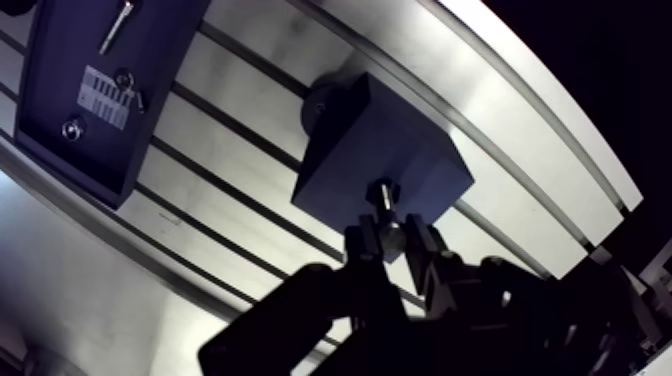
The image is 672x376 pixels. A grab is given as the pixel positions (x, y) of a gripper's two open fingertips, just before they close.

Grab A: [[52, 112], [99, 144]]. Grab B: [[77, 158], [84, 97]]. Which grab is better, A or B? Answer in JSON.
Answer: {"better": "A", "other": "blocked"}

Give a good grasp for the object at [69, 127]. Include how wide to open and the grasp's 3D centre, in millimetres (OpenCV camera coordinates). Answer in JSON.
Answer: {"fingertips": [[51, 109], [101, 146]], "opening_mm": 61, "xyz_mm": [-204, -54, 268]}

